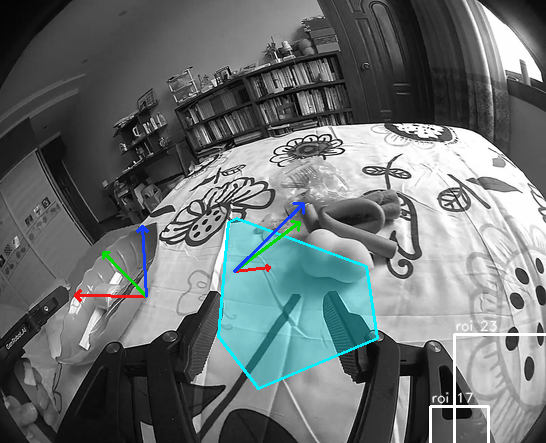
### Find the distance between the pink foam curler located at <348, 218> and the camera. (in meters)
0.182

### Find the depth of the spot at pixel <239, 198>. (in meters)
0.311

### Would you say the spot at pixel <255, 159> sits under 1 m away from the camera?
Yes

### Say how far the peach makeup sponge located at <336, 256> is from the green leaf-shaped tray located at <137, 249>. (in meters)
0.299

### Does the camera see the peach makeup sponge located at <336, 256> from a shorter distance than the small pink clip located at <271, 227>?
Yes

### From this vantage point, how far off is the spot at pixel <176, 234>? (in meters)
0.306

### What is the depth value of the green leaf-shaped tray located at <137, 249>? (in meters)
0.285

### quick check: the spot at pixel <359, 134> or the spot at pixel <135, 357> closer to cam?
spot at pixel <135, 357>

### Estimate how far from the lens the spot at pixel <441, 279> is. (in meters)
0.128

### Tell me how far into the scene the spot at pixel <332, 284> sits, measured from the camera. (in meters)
0.165

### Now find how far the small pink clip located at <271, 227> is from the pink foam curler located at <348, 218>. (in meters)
0.090

